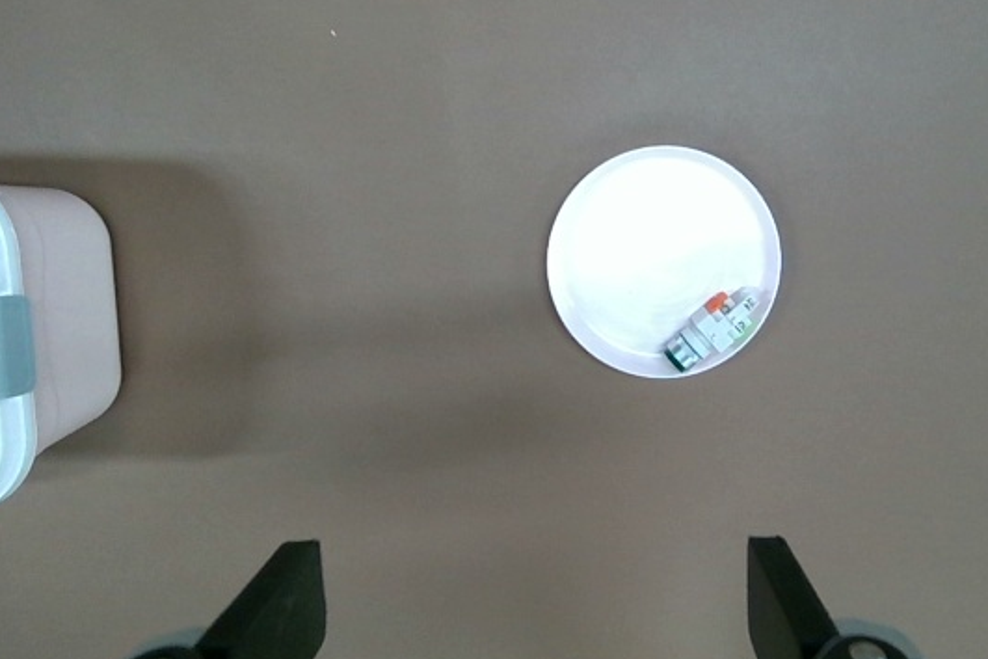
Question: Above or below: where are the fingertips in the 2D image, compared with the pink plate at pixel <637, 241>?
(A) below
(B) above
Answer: A

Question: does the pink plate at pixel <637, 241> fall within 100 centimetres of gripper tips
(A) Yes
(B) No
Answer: A

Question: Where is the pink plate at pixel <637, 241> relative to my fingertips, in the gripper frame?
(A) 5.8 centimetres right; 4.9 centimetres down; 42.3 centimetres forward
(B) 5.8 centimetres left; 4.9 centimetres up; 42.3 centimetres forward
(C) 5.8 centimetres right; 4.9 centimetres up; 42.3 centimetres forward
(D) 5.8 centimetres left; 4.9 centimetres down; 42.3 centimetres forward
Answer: C

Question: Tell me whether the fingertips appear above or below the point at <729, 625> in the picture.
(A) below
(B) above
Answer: B

